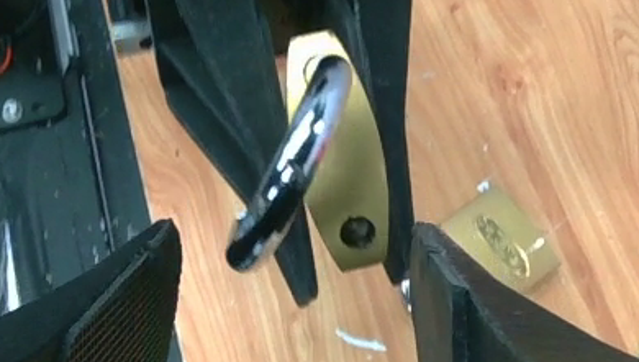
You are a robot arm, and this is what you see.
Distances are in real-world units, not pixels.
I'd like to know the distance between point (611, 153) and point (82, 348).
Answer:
47.4cm
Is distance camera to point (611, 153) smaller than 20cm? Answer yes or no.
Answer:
No
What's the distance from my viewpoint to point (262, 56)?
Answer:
15.8cm
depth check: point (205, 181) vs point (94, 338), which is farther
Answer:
Point (205, 181)
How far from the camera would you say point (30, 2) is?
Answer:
49.9cm
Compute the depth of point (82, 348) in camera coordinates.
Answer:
8.7cm
